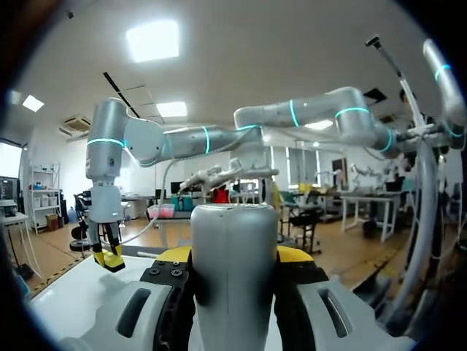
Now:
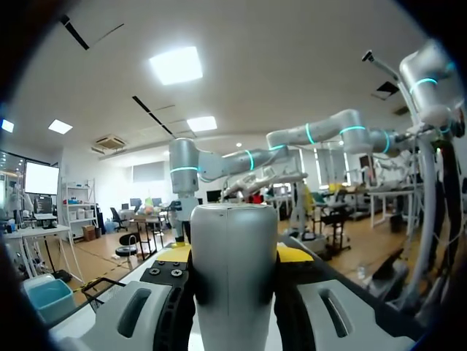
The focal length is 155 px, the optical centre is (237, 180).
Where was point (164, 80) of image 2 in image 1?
[137, 57]
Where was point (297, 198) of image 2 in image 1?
[265, 196]
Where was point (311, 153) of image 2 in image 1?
[282, 151]
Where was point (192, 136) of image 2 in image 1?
[160, 121]
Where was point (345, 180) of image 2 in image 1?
[315, 182]
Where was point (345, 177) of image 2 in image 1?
[316, 178]
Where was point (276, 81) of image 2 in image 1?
[256, 70]
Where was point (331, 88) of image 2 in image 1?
[314, 86]
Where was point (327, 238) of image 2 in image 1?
[296, 240]
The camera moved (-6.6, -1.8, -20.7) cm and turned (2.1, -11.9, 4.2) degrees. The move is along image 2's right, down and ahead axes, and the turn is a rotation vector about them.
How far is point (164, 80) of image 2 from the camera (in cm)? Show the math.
Match in image 1: (137, 57)
Lens distortion: too large to triangulate
Estimated depth ≈ 161.1 cm
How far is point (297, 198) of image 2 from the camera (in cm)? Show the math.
Match in image 1: (265, 196)
Lens distortion: small
Corrected for the turn = (265, 196) rotated by (-2.1, 11.9, -4.2) degrees = (302, 200)
Parallax in x = 302 − 297 = 5 px, too small to triangulate
Estimated depth ≈ 228.1 cm
